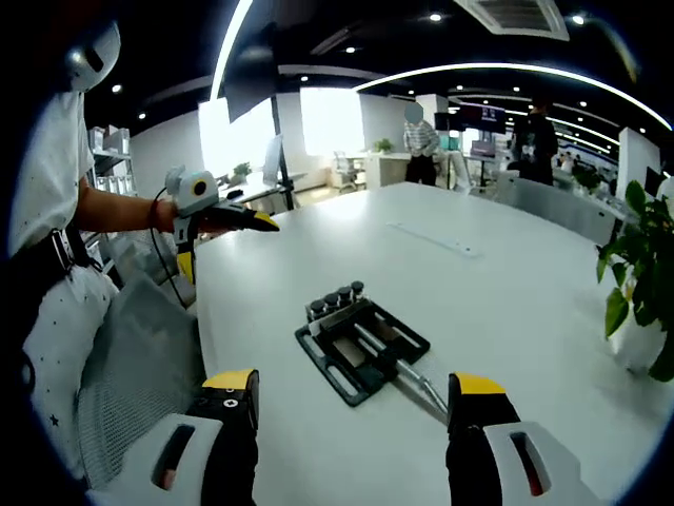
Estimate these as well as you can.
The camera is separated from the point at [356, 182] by 3.999 meters.
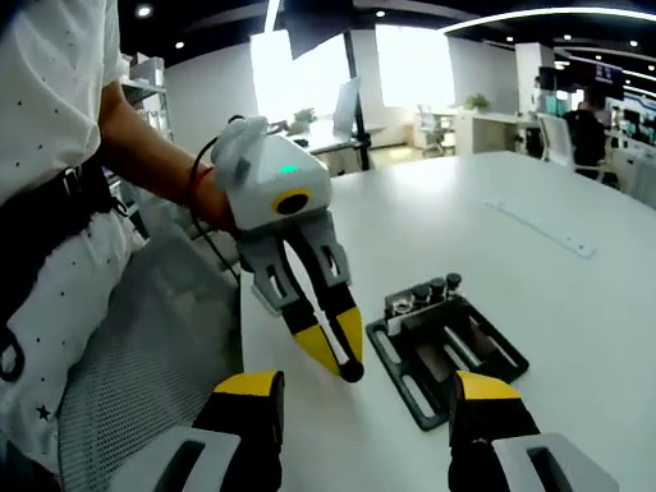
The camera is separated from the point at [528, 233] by 0.423 meters.
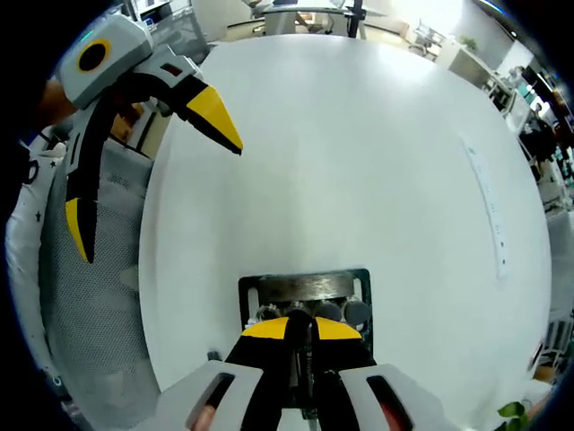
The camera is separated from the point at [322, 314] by 0.123 meters.
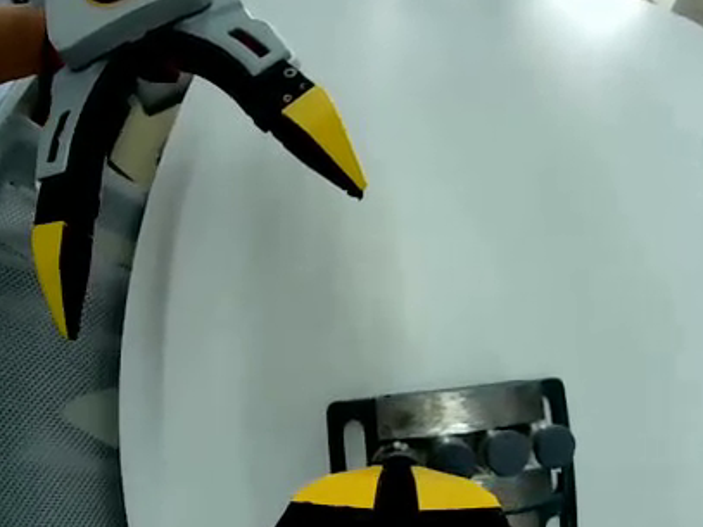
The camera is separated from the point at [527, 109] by 0.280 meters.
